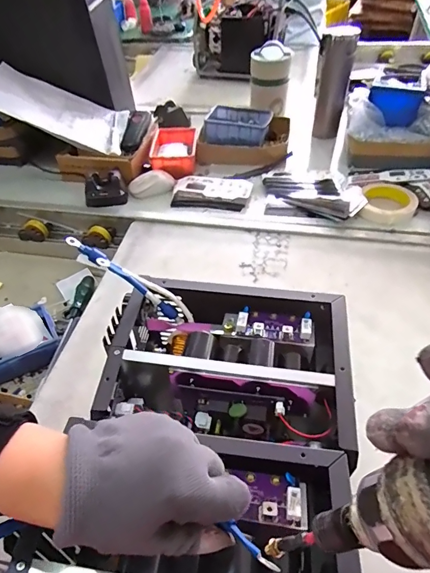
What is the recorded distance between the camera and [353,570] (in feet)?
0.75

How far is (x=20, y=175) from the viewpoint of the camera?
0.92 m

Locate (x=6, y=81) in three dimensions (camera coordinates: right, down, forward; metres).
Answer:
(-0.427, -0.410, 0.835)

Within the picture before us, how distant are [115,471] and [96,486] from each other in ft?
0.04

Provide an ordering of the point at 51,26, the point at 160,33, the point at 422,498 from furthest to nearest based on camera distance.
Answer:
the point at 160,33
the point at 51,26
the point at 422,498

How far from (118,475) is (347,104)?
39.67 inches

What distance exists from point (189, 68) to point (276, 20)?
0.986 ft

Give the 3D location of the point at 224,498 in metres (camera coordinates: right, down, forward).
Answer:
(0.005, 0.116, 0.195)

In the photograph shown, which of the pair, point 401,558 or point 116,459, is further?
point 116,459

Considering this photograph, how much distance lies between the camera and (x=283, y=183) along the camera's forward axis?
2.791 ft

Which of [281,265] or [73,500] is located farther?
[281,265]

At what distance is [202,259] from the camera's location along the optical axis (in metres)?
0.70

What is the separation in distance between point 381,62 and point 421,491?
1661mm

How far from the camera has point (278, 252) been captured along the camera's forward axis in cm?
70.5

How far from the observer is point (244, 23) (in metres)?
1.29

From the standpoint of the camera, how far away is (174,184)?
84.7 cm

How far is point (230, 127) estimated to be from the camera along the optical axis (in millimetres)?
932

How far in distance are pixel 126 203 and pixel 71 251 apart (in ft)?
0.49

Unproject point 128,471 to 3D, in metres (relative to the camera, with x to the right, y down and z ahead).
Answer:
(-0.046, 0.099, 0.191)

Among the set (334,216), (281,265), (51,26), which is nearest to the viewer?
(281,265)

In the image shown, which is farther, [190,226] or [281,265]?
[190,226]

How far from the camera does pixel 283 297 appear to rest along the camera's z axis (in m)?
0.42

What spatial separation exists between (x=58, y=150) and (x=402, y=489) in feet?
3.10
